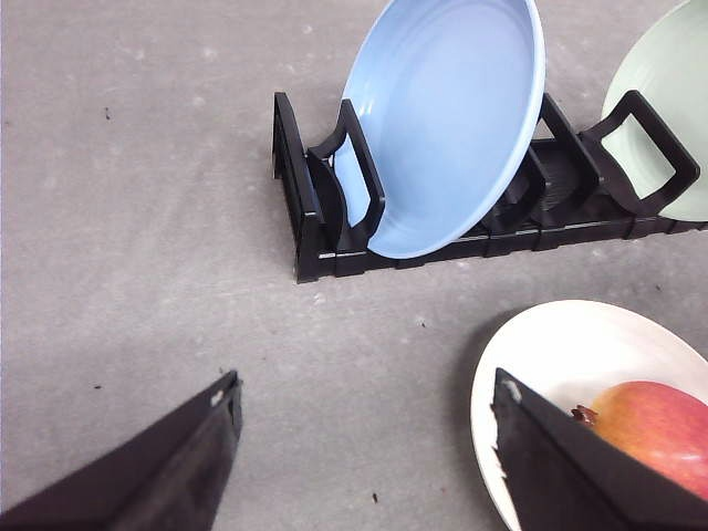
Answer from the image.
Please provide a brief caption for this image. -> Gripper near plates, rack and fruit
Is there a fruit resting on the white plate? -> Yes, there is.
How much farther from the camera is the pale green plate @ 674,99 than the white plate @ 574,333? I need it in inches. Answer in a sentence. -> Depth difference is 3.1 in.
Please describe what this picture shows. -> A black rack holding a blue plate and a pale green plate stands on a gray surface, with a white plate bearing a red and yellow fruit nearby and two dark gripper fingers in the foreground.
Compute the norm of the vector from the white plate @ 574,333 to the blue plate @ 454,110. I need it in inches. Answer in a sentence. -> That's roughly 7.4 in.
